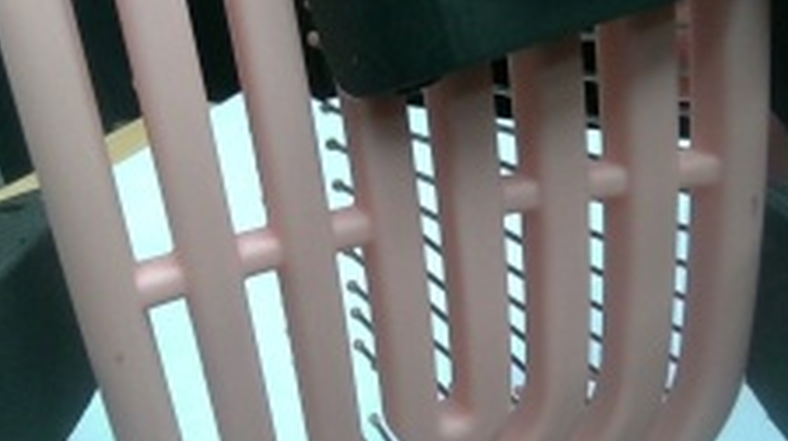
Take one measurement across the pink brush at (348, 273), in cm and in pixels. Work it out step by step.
True span ≈ 6.7 cm
Opposite edges: (68, 273), (754, 273)
Span in pixels = 754 - 68 = 686 px
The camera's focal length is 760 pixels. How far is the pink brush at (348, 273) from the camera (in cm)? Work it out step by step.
Depth = focal length × true span / span in pixels = 760 × 6.7 / 686 = 7.4 cm
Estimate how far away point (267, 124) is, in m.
0.069
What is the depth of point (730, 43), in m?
0.073
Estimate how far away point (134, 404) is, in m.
0.070
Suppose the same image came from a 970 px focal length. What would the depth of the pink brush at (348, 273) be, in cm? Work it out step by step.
Depth = focal length × true span / span in pixels = 970 × 6.7 / 686 = 9.5 cm
